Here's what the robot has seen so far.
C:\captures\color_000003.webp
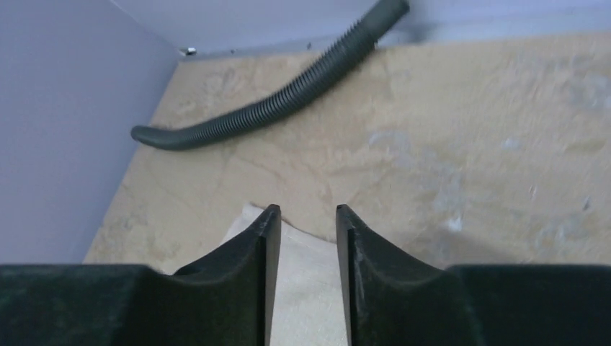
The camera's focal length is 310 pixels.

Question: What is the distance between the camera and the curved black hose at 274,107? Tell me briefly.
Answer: About 10.9 in from the camera.

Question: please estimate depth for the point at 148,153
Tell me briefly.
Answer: The point at 148,153 sits about 16.9 in away.

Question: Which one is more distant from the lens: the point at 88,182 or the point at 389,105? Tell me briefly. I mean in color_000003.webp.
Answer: That's the point at 88,182.

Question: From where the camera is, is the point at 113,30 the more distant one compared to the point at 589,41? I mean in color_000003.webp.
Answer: Yep

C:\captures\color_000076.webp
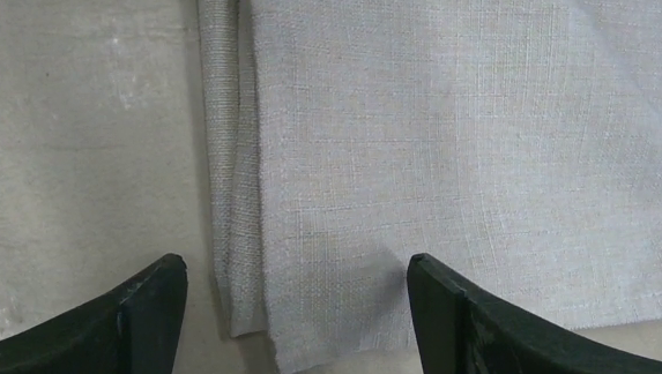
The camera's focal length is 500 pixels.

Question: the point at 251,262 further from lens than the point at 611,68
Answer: Nope

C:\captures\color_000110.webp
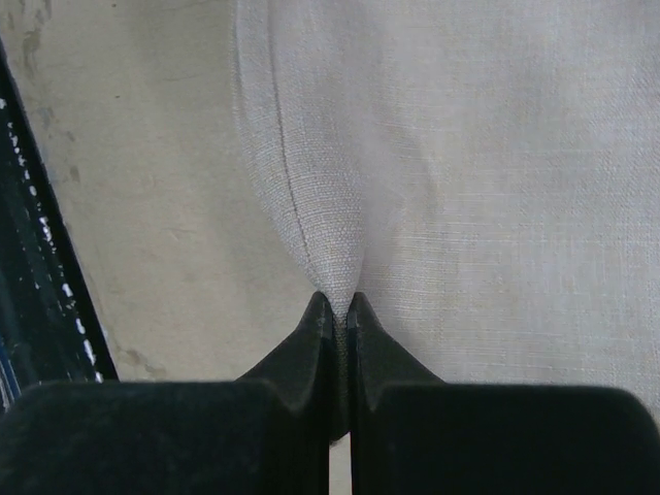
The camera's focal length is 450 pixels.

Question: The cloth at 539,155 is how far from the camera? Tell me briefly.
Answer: It's 6.5 in away.

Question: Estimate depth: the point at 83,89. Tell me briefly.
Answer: About 9.3 in.

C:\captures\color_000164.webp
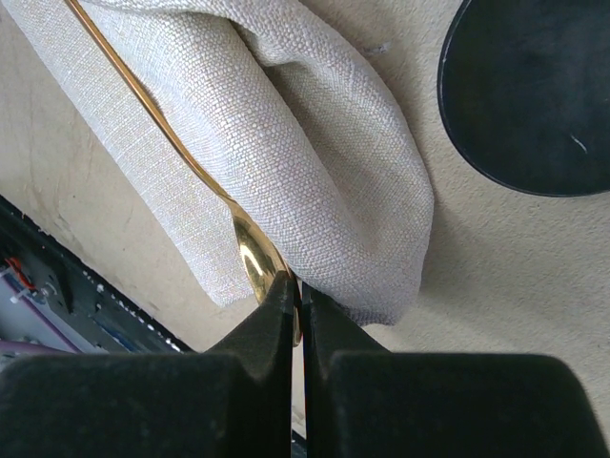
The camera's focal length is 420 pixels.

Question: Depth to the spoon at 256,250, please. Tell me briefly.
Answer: It's about 6.0 in away.

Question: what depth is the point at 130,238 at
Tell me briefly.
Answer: Somewhere near 9.4 in.

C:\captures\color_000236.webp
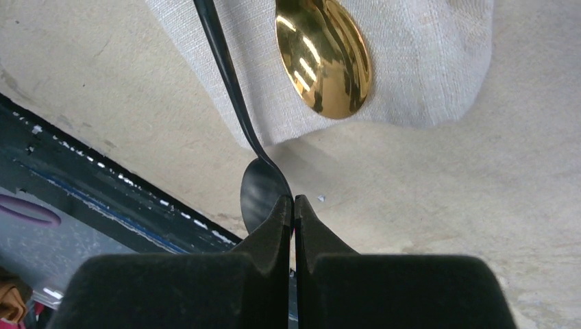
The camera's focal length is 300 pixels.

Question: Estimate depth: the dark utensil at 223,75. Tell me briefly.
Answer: 5.1 in, roughly.

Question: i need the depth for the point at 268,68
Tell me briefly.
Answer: The point at 268,68 sits about 5.9 in away.

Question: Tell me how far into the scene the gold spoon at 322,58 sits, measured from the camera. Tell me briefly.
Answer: Somewhere near 4.8 in.

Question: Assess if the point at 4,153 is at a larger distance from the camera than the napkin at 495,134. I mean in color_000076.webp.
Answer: Nope

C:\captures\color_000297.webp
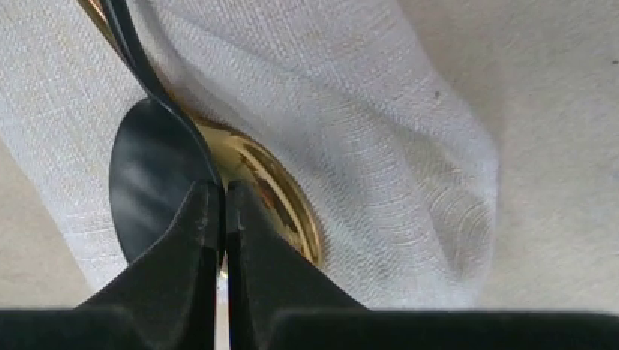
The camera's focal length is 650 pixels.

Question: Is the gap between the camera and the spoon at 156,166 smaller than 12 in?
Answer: Yep

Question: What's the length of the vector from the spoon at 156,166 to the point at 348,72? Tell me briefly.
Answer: They're about 2.2 in apart.

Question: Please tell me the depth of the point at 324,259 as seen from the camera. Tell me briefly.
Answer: Maybe 7.0 in.

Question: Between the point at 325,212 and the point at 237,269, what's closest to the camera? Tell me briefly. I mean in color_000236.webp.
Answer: The point at 237,269.

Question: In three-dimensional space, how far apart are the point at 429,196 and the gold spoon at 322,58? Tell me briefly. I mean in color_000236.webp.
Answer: I'd say 4.2 in.

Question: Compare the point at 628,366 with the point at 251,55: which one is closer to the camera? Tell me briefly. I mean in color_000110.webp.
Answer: The point at 628,366 is closer.

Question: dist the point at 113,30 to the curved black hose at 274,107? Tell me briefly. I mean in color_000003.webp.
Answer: About 13.6 in apart.

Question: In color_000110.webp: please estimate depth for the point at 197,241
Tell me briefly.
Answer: It's roughly 8.6 in from the lens.

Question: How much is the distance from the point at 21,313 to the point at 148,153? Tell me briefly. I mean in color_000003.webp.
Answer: It comes to 17.6 in.

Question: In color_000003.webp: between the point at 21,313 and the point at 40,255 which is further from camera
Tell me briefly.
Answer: The point at 40,255 is deeper.

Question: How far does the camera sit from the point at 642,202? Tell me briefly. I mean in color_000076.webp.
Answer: Roughly 8.3 in from the viewpoint.

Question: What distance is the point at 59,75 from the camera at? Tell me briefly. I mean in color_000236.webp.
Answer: Estimated at 7.5 in.

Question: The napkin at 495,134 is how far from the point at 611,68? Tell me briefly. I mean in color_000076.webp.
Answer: Best guess: 2.4 in.

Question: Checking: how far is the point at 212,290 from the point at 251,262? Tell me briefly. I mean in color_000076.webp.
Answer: Around 0.6 in.

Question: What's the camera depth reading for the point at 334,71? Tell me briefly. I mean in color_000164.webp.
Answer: The camera is 4.1 in from the point at 334,71.

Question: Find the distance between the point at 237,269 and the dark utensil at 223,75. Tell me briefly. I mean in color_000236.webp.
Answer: Looks like 4.5 in.

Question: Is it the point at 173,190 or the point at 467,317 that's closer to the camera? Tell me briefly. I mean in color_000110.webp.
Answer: That would be the point at 467,317.

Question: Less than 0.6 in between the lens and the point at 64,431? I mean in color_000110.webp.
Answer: Nope

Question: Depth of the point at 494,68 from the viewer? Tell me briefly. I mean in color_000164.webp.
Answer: The point at 494,68 sits about 2.9 in away.

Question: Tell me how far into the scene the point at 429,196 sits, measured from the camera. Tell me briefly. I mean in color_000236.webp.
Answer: It's about 7.0 in away.

